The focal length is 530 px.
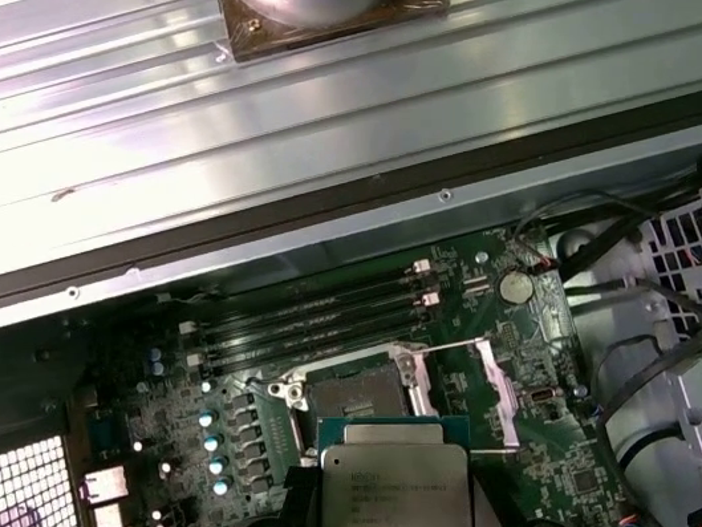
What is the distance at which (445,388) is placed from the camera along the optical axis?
1.059ft

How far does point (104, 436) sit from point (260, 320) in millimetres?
118

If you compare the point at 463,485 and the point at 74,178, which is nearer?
the point at 463,485

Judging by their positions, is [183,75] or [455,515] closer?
[455,515]

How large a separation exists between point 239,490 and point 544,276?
0.231 meters

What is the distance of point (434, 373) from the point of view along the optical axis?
12.77 inches

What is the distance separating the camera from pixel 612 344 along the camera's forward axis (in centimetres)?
32.8

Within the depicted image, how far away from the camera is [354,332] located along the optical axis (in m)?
0.328

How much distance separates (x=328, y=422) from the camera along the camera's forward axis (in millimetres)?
158

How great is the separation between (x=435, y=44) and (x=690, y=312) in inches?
9.61

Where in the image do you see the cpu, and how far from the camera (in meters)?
[394,510], 0.145 meters

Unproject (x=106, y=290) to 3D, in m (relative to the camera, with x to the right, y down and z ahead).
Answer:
(-0.087, 0.009, 0.188)

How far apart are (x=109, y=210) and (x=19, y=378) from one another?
0.166m

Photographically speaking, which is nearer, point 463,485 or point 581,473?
point 463,485

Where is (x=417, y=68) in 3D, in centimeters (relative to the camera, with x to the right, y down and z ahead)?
(4.8, -14.0, 37.5)

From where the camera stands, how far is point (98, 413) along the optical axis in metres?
0.325

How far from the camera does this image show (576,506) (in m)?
0.311

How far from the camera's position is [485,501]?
0.131 meters
